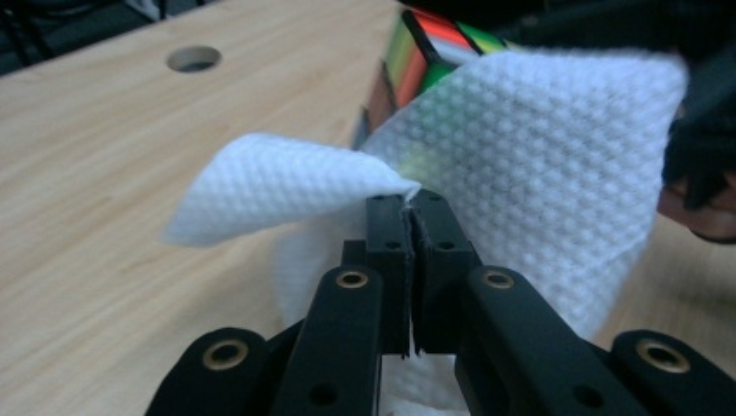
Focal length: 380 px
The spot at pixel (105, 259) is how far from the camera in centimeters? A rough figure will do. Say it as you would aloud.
Twenty-two centimetres.
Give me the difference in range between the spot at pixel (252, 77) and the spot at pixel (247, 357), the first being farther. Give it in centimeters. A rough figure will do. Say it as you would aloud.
Twenty-eight centimetres.
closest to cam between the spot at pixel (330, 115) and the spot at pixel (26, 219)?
The spot at pixel (26, 219).
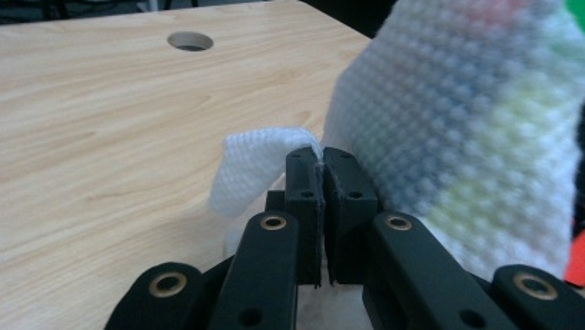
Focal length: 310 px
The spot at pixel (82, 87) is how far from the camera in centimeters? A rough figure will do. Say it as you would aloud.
Twenty-five centimetres.
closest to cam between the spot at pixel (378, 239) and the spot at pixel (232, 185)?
The spot at pixel (378, 239).
